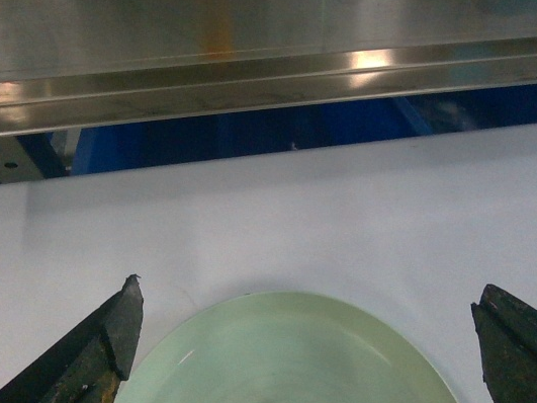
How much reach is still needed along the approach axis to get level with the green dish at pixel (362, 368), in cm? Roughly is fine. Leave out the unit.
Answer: 7
